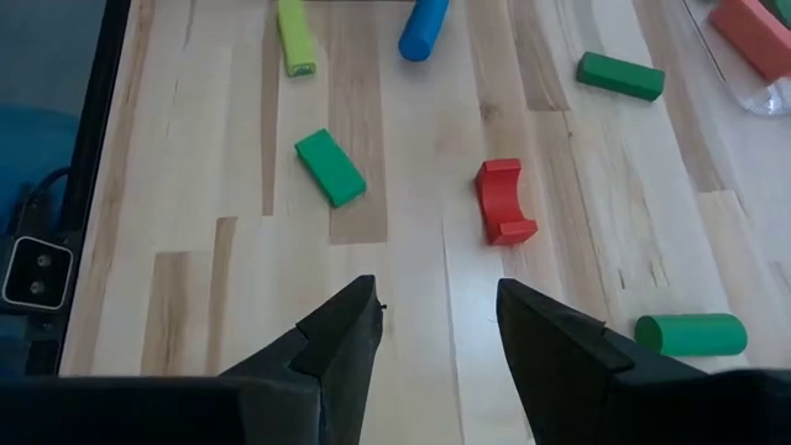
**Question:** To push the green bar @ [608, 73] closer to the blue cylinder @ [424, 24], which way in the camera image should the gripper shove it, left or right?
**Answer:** Left.

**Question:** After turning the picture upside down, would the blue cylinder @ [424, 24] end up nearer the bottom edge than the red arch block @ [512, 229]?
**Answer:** Yes.

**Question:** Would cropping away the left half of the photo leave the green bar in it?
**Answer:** Yes.

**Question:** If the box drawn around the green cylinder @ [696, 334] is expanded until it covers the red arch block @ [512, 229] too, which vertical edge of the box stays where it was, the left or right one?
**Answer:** Right.

